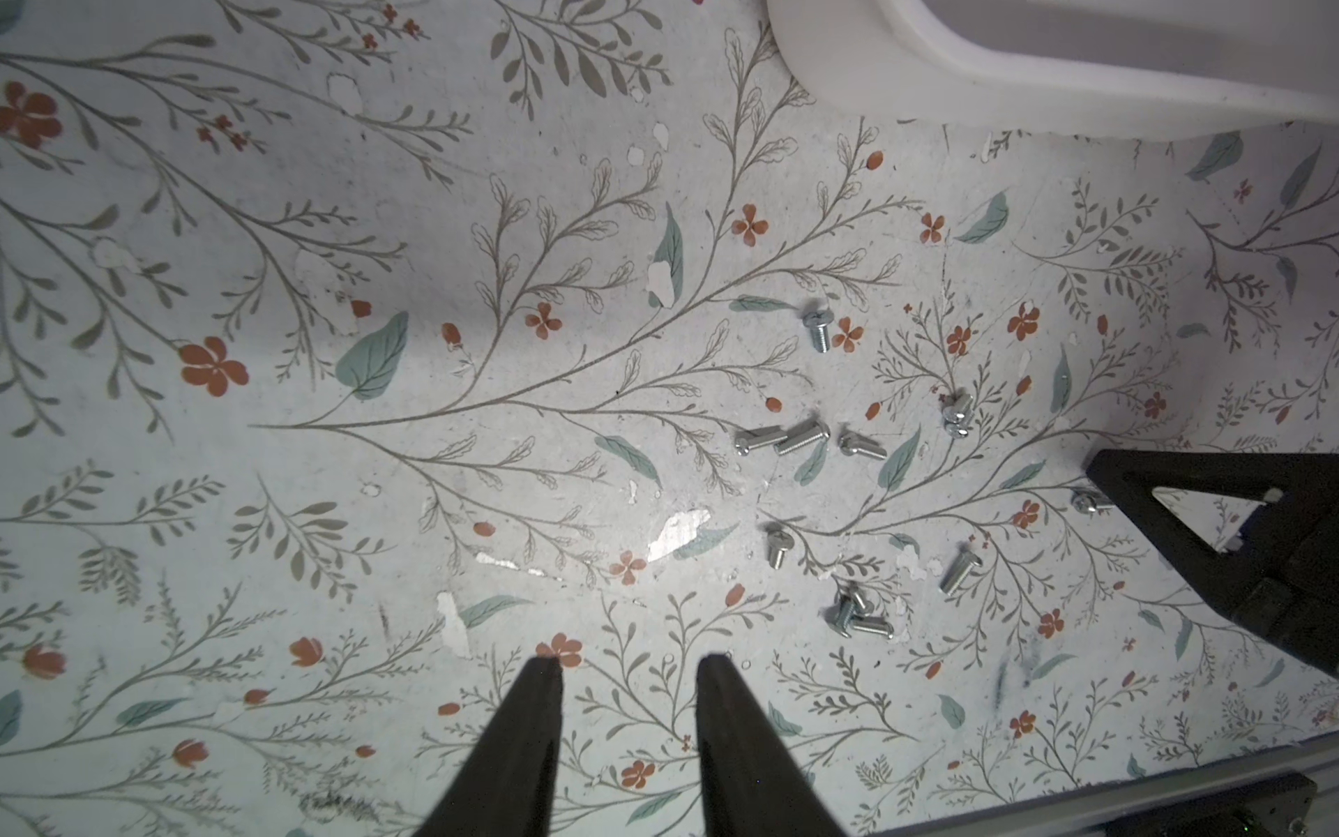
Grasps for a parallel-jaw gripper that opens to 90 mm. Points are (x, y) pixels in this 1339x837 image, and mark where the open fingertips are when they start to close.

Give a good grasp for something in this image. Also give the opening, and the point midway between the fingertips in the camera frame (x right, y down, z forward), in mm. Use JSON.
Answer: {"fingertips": [[826, 638], [877, 585]], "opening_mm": 34, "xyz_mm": [103, 89, 227]}

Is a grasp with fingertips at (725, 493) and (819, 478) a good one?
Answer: No

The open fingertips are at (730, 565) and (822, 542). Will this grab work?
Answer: Yes

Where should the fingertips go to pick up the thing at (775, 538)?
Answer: [[752, 548], [801, 534]]

